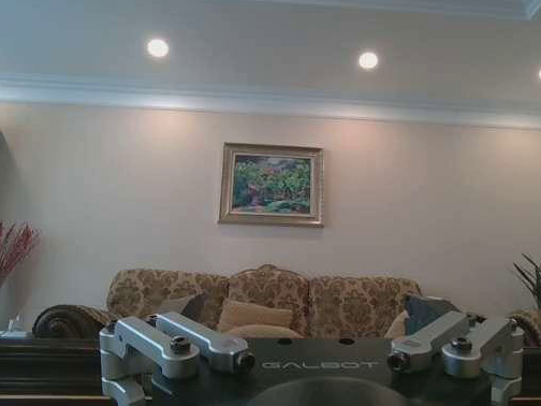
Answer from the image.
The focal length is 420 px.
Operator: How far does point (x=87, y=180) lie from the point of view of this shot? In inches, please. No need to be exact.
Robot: 128 in
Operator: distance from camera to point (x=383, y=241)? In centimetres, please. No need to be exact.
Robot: 319 cm
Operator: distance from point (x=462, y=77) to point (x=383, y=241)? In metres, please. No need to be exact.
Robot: 1.45 m
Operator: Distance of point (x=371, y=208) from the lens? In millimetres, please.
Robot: 3278 mm
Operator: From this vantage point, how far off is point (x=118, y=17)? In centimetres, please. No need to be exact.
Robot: 281 cm
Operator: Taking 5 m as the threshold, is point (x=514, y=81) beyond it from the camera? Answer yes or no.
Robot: no
